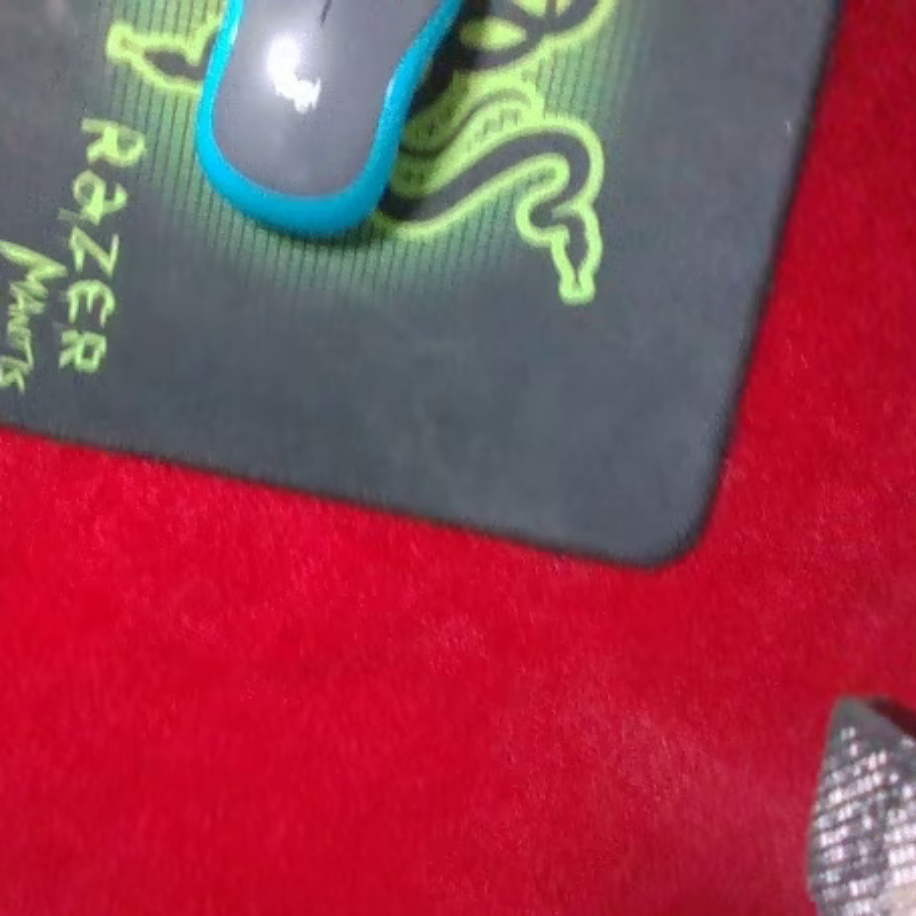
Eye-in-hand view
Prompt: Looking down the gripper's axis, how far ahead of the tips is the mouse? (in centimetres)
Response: That'd be 22.8 cm.

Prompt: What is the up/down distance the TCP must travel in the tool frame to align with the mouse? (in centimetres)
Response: Just 4.8 cm up.

